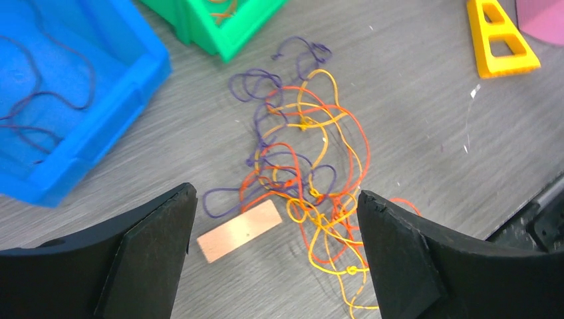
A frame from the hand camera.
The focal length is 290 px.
Horizontal position check: is the blue bin at (x=59, y=33) right or left of the small wooden block at (x=243, y=228) in the image?
Left.
Considering the gripper fingers open to 0.05 metres, is the small wooden block at (x=243, y=228) narrow enough to fit between them? Yes or no?
Yes.
Should the blue bin at (x=59, y=33) go down or up in the frame in order to reach the small wooden block at (x=243, y=228)?
Down.
